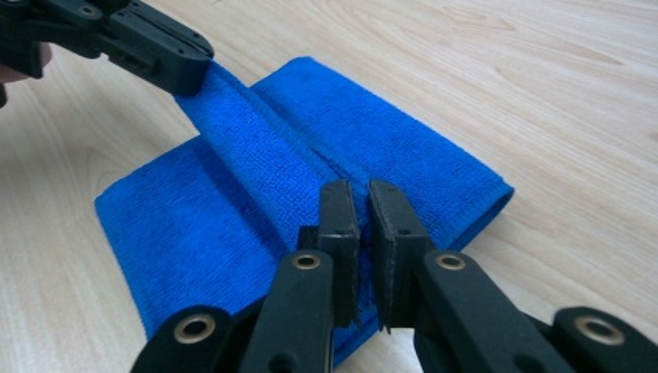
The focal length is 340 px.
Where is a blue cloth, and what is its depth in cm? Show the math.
Position in the image: (204, 213)
Edge pixels: (102, 222), (430, 130)
Size in the image = sqrt((430 - 102)^2 + (222 - 130)^2) = 341 px
Physical size ≈ 17.0 cm
Distance from the camera = focal length * physical size / size in the image = 340 * 17.0 / 341 = 17.0 cm
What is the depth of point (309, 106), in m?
0.192
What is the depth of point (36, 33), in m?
0.135
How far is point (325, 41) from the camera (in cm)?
27.0
